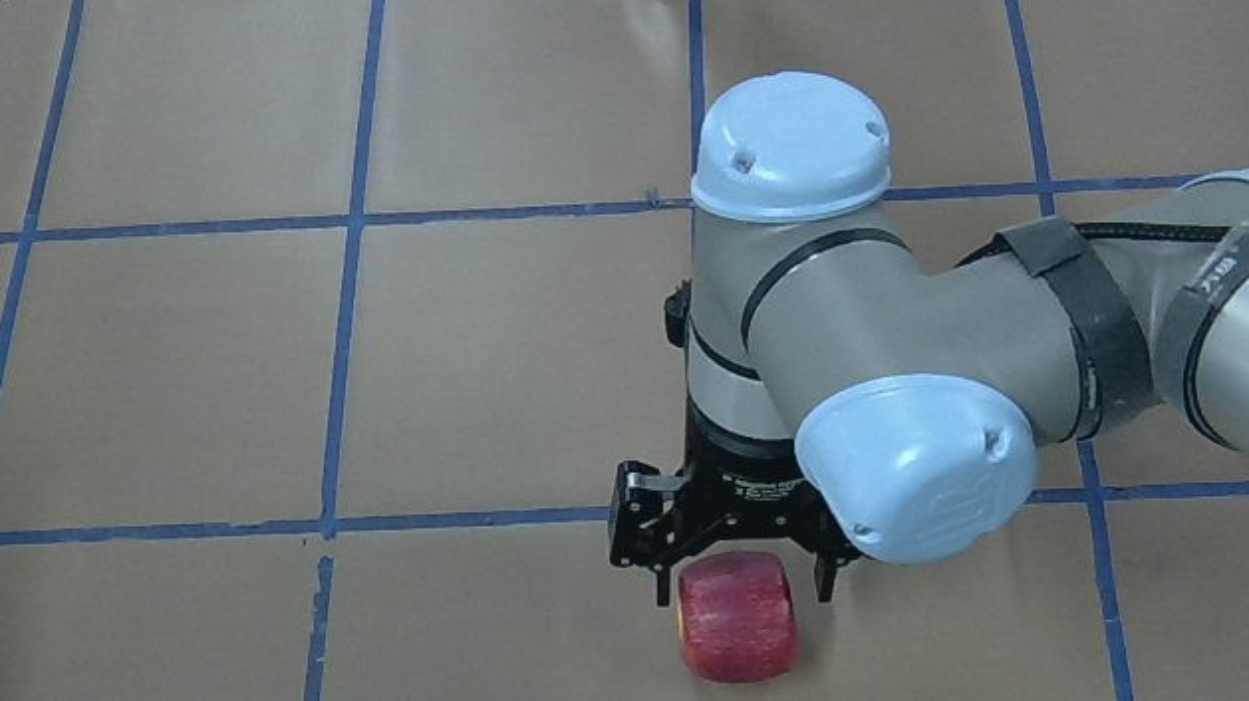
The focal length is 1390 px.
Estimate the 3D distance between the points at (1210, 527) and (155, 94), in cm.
81.7
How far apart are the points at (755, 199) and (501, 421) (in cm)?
42.1
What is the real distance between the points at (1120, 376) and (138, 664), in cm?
62.9
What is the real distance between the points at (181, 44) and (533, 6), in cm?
27.6
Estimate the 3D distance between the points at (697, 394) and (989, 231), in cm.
40.2
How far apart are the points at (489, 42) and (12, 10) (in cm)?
38.8
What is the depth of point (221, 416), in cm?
93.7
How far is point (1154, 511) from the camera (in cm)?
86.7
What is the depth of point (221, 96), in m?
1.045
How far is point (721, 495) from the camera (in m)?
0.674
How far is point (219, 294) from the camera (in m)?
0.977
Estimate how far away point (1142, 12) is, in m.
1.032
